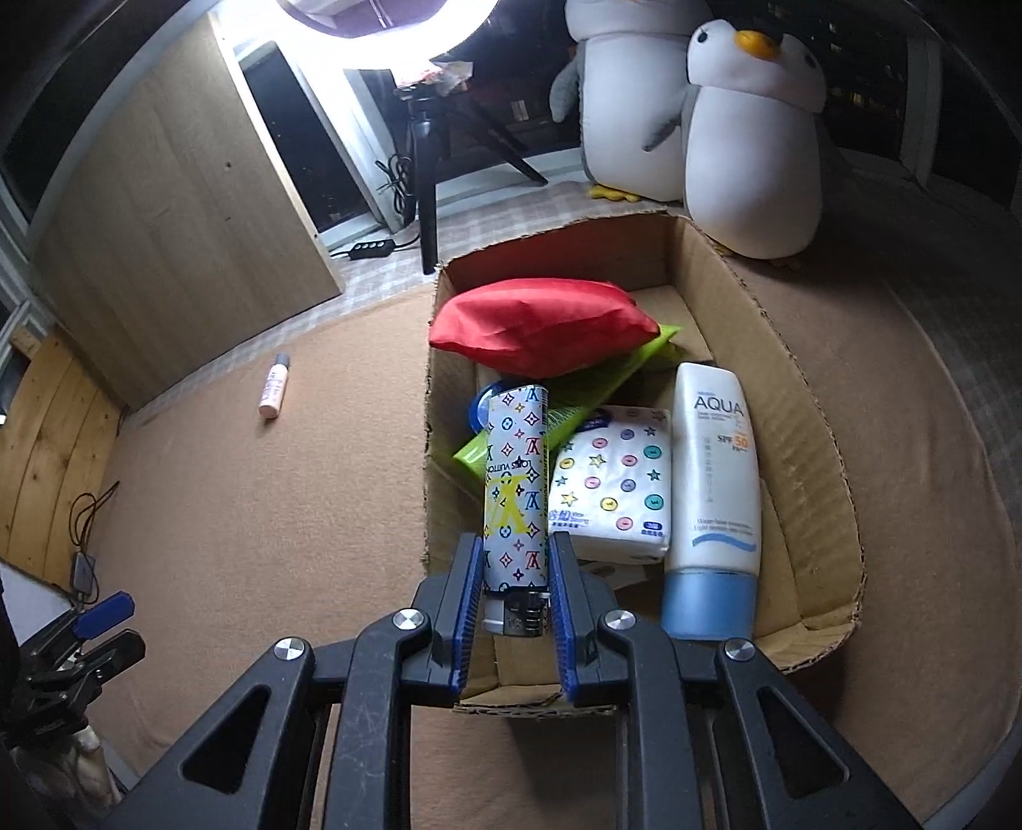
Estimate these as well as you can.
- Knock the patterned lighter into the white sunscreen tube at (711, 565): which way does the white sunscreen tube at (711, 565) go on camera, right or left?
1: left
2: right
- 2
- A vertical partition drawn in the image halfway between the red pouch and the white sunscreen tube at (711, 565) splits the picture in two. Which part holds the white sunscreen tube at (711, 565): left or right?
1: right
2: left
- 1
